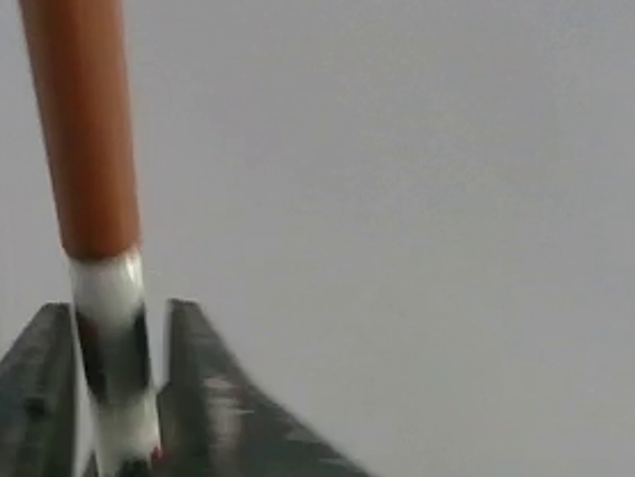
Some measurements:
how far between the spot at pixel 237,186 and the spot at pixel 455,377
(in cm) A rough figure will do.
Around 21 centimeters, point to point.

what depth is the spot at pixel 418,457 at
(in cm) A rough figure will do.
It's about 75 centimeters away.

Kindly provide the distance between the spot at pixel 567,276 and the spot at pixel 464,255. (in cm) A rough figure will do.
Looks like 7 centimeters.

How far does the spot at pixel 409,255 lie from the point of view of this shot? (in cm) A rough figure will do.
Close to 75 centimeters.

